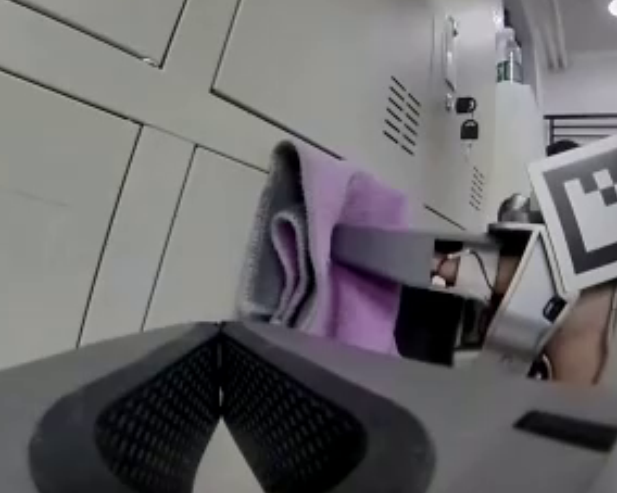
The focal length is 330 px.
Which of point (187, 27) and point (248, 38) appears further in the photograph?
point (248, 38)

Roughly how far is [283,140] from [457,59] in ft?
1.239

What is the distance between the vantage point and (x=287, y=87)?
194 mm

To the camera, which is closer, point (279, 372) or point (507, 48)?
point (279, 372)

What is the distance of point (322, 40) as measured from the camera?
210 millimetres

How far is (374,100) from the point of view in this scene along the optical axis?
0.893ft

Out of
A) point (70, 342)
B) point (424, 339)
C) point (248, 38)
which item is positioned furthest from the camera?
point (424, 339)

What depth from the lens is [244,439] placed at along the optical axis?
100mm

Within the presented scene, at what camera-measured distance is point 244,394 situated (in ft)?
0.323

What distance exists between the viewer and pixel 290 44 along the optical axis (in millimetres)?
188

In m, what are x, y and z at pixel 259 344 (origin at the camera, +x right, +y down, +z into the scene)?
(-0.013, 0.029, 0.098)

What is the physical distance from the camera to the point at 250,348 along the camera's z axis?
0.096 metres

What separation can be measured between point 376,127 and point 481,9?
20.28 inches

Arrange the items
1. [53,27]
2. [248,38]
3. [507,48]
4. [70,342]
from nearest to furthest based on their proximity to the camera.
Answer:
1. [53,27]
2. [70,342]
3. [248,38]
4. [507,48]

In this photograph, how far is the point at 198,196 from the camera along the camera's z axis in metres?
0.165

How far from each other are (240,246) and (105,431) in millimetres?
145

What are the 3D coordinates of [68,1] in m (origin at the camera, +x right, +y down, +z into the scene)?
(-0.100, -0.102, 0.088)

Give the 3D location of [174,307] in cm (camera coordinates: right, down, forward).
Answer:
(-7.0, 3.6, 17.1)

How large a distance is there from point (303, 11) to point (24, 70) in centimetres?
18.2

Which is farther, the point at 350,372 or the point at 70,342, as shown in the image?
the point at 70,342

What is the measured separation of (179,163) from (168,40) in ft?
0.213

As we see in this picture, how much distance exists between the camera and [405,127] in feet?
1.051

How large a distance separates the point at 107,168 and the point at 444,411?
0.146m
